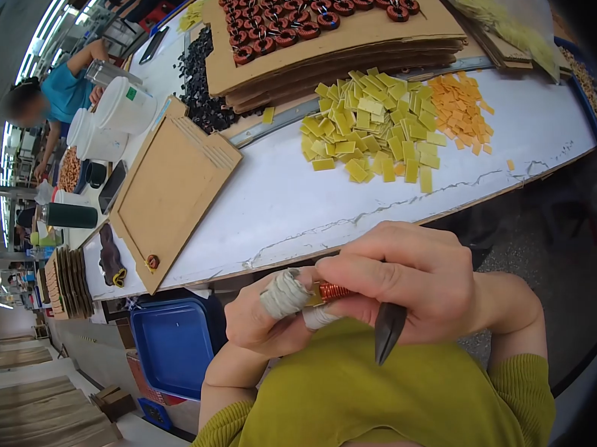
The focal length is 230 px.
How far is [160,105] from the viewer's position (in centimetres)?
41.1

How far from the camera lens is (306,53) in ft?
0.705

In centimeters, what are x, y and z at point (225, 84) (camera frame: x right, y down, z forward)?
(-8.7, -17.6, 24.4)

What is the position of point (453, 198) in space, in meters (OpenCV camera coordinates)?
(0.198, -0.032, 0.244)

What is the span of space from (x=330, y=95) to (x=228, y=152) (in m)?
0.167

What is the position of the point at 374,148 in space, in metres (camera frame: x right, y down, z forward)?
(0.098, -0.094, 0.272)

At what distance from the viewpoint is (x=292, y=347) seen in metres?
0.162

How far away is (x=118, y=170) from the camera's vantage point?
44.3 cm

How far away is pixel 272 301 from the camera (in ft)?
0.413

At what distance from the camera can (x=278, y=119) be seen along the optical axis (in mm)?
314

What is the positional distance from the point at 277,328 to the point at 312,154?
0.716 feet

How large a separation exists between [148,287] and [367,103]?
0.505 m

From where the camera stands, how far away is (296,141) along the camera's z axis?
1.021ft

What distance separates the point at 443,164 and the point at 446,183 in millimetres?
24

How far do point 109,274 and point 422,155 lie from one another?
720 mm

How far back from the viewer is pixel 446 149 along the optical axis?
246 millimetres

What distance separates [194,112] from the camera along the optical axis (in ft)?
1.162
